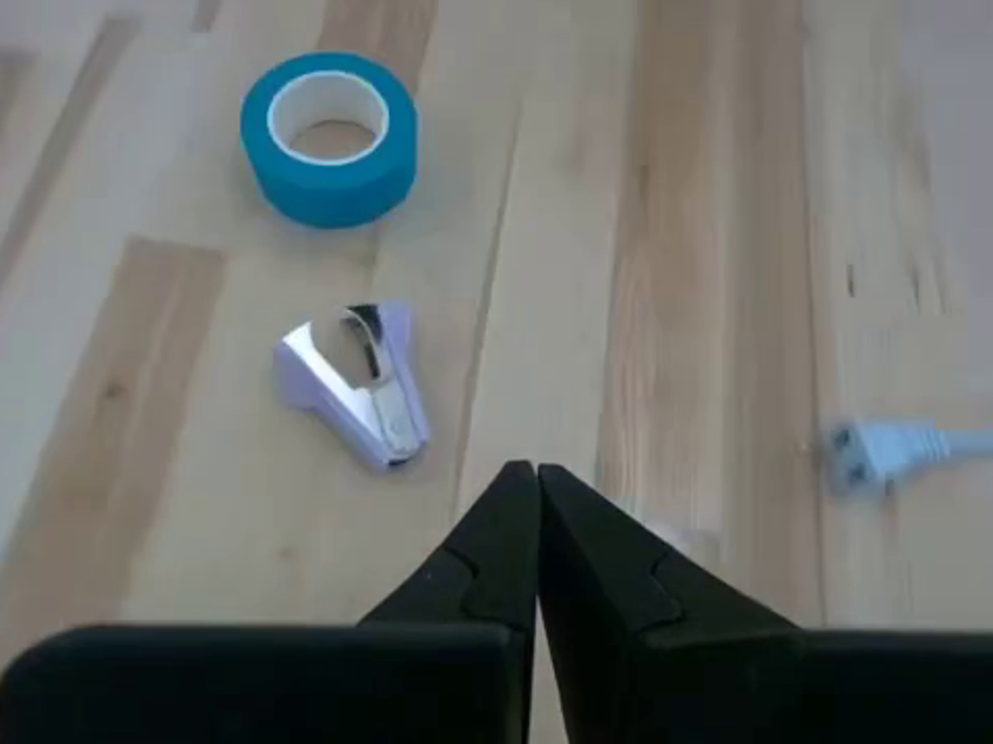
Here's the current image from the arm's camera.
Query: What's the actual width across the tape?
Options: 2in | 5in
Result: 2in
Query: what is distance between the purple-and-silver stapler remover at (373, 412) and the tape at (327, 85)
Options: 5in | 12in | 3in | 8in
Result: 5in
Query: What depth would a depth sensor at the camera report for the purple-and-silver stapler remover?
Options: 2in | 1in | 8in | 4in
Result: 8in
